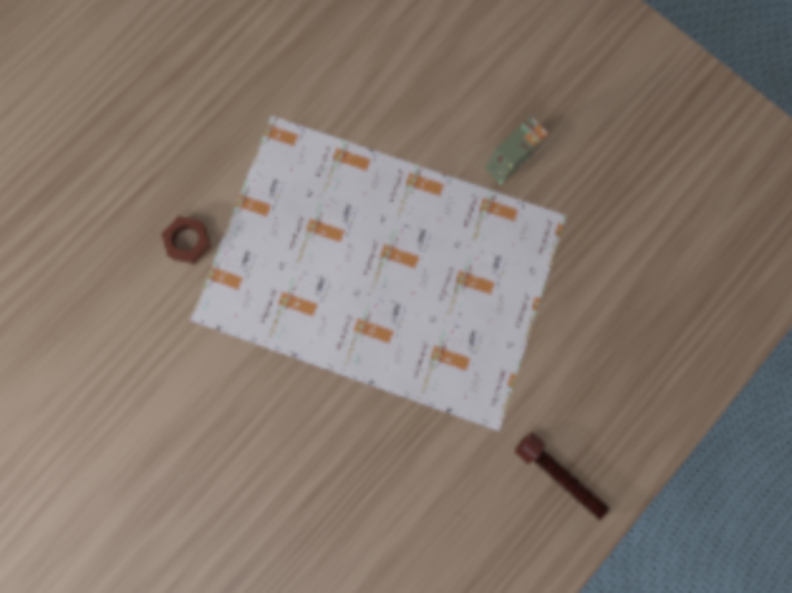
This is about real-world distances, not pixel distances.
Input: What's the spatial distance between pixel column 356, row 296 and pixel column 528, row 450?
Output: 8.0 in
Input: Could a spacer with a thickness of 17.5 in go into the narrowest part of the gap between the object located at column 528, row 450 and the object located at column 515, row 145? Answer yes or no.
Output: no
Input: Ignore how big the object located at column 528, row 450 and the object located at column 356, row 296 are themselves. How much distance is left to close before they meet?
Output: 0.8 in
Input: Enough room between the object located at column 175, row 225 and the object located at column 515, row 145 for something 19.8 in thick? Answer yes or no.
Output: no
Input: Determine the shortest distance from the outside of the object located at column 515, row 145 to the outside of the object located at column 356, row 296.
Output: 0.3 in
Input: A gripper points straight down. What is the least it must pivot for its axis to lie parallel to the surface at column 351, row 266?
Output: 90 degrees
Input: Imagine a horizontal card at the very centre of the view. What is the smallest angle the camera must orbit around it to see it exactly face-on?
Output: 9 degrees
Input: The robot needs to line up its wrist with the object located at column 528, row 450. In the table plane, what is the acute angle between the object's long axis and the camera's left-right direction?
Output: 41 degrees
